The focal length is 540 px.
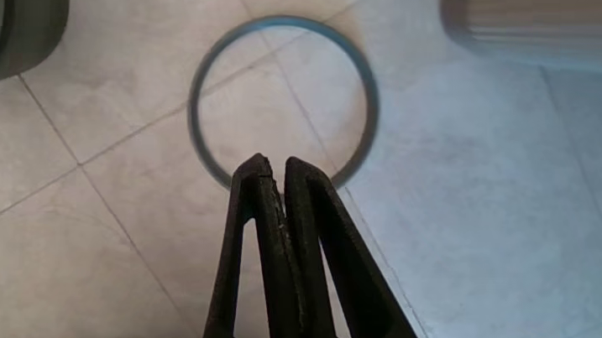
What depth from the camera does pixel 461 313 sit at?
849mm

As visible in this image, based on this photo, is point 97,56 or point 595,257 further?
point 595,257

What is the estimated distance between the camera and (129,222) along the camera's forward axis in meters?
0.747

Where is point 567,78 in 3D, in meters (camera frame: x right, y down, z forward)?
(0.358, -0.123, 0.783)

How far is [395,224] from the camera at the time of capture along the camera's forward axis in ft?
2.623

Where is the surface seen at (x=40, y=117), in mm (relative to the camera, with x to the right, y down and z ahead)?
(-355, -70, 697)

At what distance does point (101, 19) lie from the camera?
0.679 m

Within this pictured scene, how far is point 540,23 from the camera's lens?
19.93 inches

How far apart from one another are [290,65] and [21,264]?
483 millimetres

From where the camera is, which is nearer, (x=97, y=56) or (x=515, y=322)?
(x=97, y=56)

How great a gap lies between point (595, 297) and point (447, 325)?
0.755 ft

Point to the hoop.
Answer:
(194, 110)

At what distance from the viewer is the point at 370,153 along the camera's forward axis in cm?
76.9

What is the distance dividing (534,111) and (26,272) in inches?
29.99

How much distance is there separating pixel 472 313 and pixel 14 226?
0.698m

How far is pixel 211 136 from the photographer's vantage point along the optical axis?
2.402 ft

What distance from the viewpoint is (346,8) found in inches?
28.24
